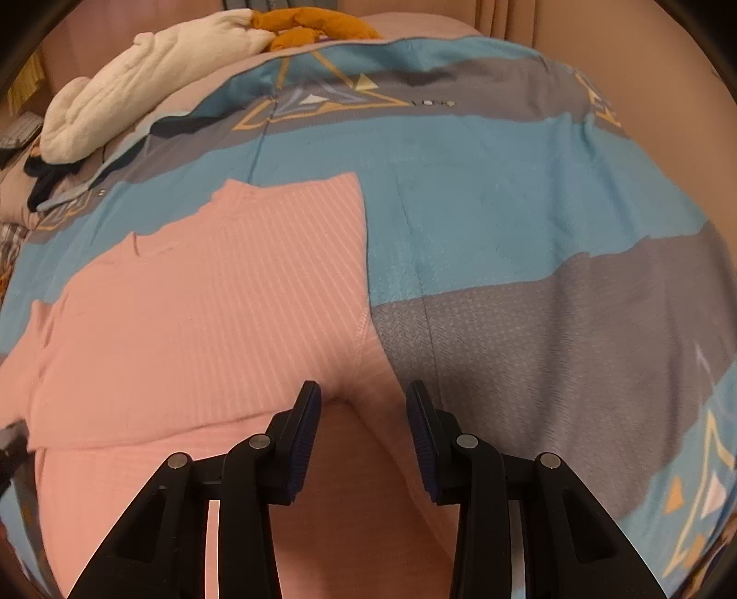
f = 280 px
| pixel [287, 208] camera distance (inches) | 7.5 |
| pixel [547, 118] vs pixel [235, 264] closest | pixel [235, 264] |
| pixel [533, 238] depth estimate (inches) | 6.7 |
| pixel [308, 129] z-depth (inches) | 10.6 |
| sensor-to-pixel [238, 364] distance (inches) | 5.5 |
